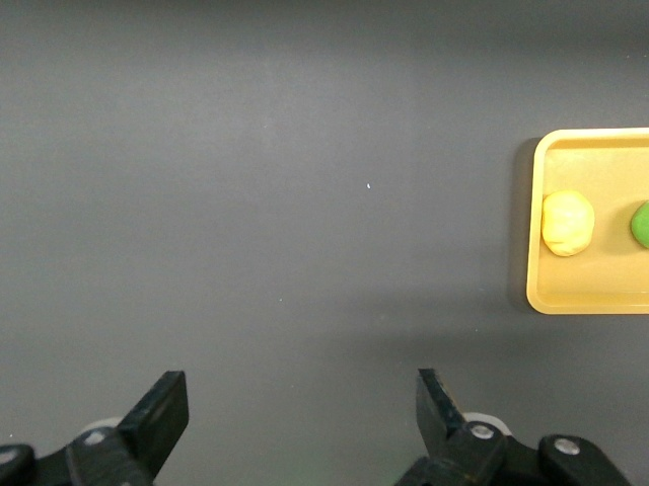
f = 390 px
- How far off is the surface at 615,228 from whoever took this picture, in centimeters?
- Approximately 57.6 centimeters.
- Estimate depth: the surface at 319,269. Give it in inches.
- Somewhere near 23.8 inches.
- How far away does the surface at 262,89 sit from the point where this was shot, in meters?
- Around 0.569 meters.
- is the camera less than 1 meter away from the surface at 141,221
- Yes
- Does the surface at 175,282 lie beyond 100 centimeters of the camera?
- No
